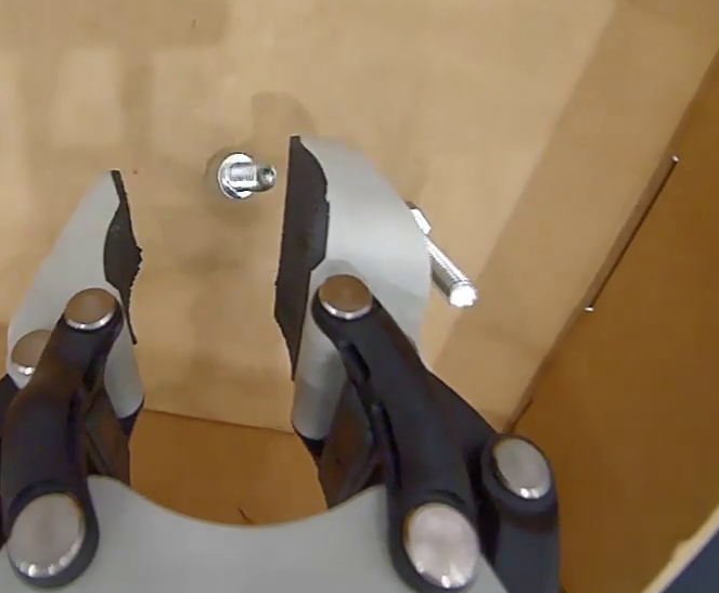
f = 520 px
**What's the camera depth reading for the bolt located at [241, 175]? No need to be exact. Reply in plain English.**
In this image, the depth of the bolt located at [241, 175] is roughly 13 cm.

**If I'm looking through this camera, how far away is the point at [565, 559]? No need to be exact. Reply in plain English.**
Measured from the camera, the point at [565, 559] is 19 cm away.

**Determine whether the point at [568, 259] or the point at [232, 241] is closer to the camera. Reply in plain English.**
Of the point at [568, 259] and the point at [232, 241], the shallower in depth is the point at [232, 241].

